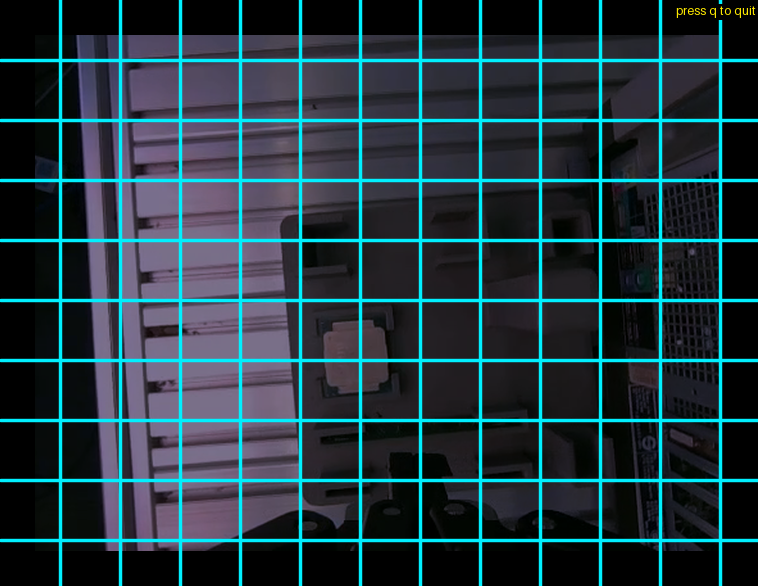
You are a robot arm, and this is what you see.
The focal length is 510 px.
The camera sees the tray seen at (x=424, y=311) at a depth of 365 millimetres.
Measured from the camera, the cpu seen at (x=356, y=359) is 349 millimetres away.
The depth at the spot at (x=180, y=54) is 373 millimetres.
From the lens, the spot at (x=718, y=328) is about 258 millimetres away.
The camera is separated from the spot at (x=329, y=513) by 359 millimetres.
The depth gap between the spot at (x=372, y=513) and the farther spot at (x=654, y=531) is 246 millimetres.
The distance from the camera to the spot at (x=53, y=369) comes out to 1175 millimetres.
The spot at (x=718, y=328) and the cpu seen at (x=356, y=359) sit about 213 millimetres from each other.
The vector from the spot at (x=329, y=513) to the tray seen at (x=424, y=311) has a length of 157 millimetres.
